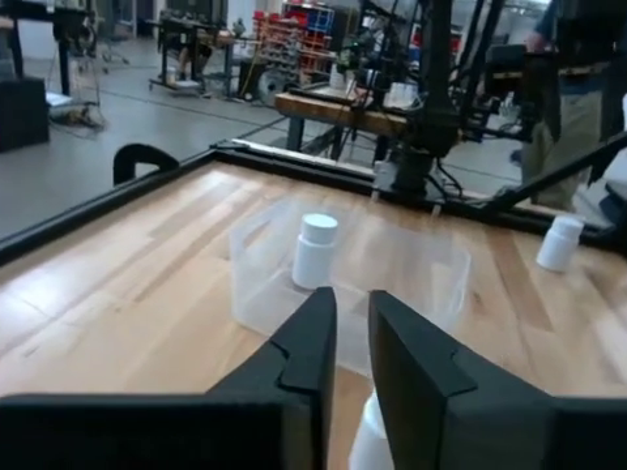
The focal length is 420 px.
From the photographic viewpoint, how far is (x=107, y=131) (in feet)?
13.040

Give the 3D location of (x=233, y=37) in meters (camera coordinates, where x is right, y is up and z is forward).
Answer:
(-0.909, 2.236, 4.783)

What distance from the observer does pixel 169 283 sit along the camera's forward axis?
1.402 ft

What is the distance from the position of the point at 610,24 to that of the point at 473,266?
307 mm

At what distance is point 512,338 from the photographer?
1.408 feet

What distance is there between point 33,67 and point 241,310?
5121mm

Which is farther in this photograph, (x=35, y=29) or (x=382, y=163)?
(x=35, y=29)

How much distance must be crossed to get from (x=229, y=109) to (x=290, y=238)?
466.2cm

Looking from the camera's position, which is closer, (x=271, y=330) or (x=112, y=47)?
(x=271, y=330)

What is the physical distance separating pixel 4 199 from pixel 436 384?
9.803 ft

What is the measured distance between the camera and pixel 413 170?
73.8 cm

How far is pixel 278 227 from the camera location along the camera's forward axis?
19.12 inches

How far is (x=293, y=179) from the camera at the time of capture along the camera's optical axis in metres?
0.788

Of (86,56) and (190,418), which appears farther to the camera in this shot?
(86,56)

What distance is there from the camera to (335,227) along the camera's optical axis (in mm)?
429

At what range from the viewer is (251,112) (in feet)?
15.524

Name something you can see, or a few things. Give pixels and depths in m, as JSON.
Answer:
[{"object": "bin", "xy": [346, 282], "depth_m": 0.480}]

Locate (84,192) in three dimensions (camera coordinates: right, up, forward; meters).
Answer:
(-1.449, 0.268, 2.671)
